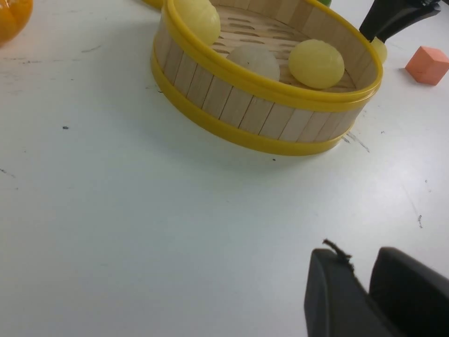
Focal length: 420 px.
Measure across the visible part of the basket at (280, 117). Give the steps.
Real size ≈ 21.4 cm
Edge pixels: (155, 77), (381, 77)
Size in the image = 381 − 155 = 226 px
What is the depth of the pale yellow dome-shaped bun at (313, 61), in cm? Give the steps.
Real size ≈ 5.4 cm
Edge pixels: (293, 48), (339, 79)
Size in the image = √((339 − 293)² + (79 − 48)²) = 55 px
Depth = focal length × real size ÷ size in the image = 420 × 5.4 ÷ 55 = 41.2 cm
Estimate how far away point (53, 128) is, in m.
0.325
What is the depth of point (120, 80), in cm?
39.3
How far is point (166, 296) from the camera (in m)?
0.256
